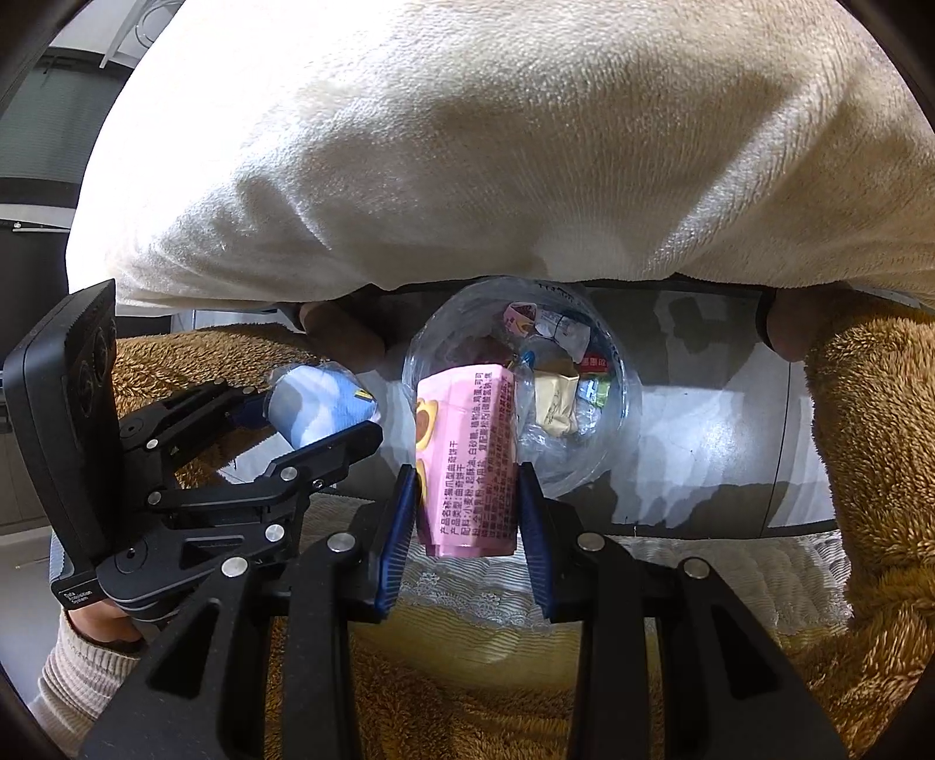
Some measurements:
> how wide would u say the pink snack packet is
3.2 cm
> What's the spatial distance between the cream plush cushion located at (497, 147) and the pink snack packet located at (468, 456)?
8.9 cm
